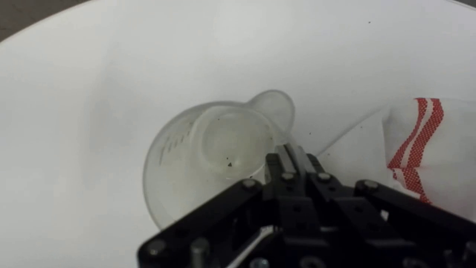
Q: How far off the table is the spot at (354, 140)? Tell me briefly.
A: Its height is 0.030 m.
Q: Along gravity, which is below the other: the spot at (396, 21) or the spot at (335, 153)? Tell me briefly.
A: It's the spot at (396, 21).
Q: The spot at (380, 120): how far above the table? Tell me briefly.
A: Its height is 0.029 m.
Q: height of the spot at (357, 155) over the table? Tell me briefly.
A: It's 0.033 m up.
